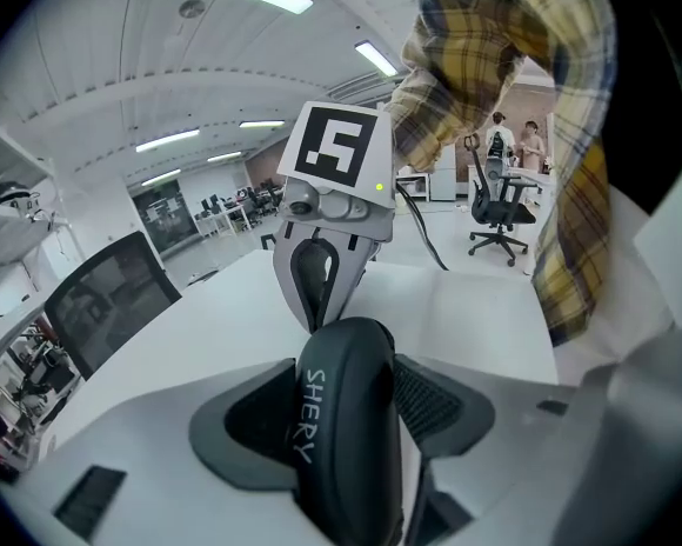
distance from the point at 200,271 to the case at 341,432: 393.6 centimetres.
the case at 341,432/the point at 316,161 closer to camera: The case at 341,432.
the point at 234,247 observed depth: 361.2 centimetres.
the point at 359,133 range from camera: 10.6 centimetres.
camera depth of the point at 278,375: 8.8 centimetres.
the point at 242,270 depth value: 38.9 centimetres.
